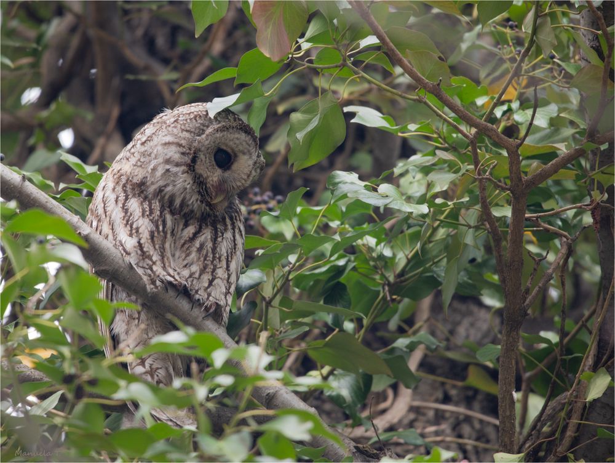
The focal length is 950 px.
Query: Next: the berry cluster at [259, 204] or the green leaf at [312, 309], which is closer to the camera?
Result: The green leaf.
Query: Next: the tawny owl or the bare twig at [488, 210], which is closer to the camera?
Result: The bare twig.
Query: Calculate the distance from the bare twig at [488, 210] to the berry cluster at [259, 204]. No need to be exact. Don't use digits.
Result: Forty-two centimetres.
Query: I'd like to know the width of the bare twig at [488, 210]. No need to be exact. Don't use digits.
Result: One centimetre.
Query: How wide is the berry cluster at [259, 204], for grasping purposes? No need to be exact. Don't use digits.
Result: Four centimetres.
